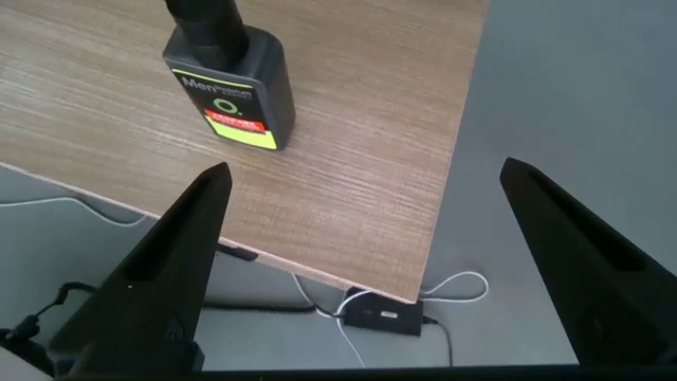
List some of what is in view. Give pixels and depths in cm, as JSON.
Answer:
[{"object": "black bottle", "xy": [235, 95], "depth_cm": 21.6}]

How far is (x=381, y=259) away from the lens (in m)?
0.268

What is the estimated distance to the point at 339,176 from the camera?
0.286 m

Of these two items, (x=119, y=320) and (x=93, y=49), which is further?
(x=93, y=49)

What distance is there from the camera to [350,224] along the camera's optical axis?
0.900ft

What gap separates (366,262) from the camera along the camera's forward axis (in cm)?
26.7

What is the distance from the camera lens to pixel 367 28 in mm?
330

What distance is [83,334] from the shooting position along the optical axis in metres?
0.062

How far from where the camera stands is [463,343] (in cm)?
92.9

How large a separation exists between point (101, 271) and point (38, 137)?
0.806m

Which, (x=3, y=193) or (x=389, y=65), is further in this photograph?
(x=3, y=193)

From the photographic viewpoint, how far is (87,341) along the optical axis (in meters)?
0.061

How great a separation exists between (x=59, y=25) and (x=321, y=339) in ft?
2.731

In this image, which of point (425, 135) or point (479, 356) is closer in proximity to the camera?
point (425, 135)

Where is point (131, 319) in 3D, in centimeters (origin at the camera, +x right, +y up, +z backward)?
(-4.0, -2.5, -6.6)

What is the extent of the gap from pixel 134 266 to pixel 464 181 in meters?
1.059

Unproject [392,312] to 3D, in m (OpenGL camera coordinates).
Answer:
(0.146, -0.328, -0.924)

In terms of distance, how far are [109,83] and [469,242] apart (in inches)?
37.05
